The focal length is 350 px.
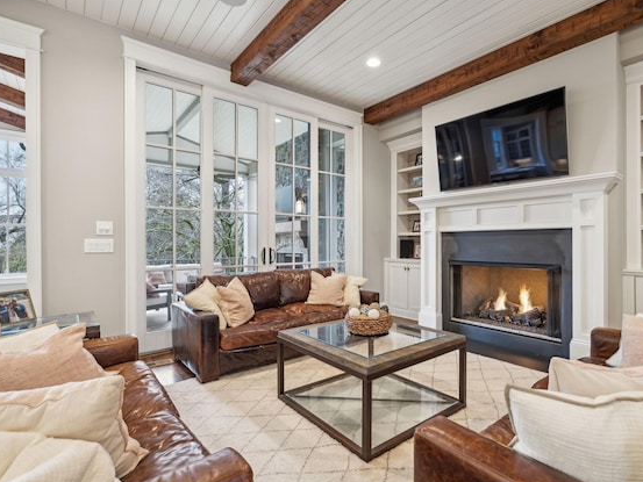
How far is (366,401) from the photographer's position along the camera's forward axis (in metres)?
1.74

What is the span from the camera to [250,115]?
414 cm

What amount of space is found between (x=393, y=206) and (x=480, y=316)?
2087 mm

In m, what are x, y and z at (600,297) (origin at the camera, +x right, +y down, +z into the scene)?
(2.35, 0.48, 2.82)

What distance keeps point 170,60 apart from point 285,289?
2525mm

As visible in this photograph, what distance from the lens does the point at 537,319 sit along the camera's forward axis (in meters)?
3.44

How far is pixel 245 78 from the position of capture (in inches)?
149

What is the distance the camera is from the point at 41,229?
2.95m

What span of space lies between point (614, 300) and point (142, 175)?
14.5 ft

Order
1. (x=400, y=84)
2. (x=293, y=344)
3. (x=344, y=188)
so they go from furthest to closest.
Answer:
(x=344, y=188) > (x=400, y=84) > (x=293, y=344)

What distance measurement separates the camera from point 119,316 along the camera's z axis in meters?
3.30

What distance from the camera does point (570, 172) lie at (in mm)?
3081

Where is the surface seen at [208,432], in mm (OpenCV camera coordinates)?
(-643, 1103, 2062)

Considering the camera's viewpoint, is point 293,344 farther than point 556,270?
No

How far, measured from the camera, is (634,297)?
2842 millimetres

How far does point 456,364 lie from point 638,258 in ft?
6.08

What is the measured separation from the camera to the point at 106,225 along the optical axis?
3.24 m

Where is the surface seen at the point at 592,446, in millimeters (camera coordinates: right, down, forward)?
(595, 452, 737)

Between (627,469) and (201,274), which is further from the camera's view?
(201,274)

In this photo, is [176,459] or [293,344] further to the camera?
[293,344]

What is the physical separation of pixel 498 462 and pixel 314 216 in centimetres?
395

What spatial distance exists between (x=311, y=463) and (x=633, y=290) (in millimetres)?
3011

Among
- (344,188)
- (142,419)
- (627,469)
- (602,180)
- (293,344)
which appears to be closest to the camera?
(627,469)
